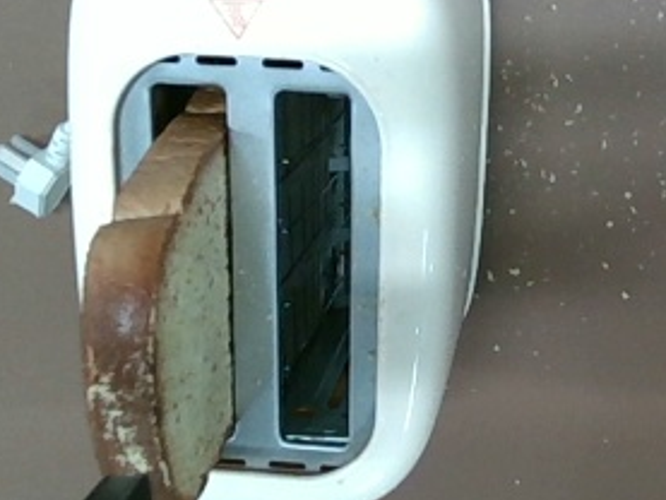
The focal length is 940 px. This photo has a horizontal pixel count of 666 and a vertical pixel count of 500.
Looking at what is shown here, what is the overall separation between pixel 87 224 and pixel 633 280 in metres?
0.269

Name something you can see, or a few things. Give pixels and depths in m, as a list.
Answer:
- toaster [409, 37]: 0.290 m

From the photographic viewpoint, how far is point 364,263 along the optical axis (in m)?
0.319

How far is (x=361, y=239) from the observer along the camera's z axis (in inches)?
12.45

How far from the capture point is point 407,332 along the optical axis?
1.063 feet

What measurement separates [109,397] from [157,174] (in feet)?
0.217

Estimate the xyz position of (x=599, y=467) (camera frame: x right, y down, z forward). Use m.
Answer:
(0.145, 0.119, 0.506)

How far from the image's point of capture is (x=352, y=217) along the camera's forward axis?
315 millimetres

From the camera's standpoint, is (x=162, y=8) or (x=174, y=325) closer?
(x=174, y=325)

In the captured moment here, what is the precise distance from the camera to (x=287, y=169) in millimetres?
329

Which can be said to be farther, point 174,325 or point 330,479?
point 330,479

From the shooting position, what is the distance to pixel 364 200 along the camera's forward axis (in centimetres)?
31.1

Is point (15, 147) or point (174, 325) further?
point (15, 147)

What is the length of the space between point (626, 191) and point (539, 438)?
5.78 inches

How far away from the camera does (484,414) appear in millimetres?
509

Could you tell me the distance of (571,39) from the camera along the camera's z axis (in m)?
0.429

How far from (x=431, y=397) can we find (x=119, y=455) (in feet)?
0.385

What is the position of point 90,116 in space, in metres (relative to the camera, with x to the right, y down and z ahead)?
(-0.079, -0.045, 0.320)
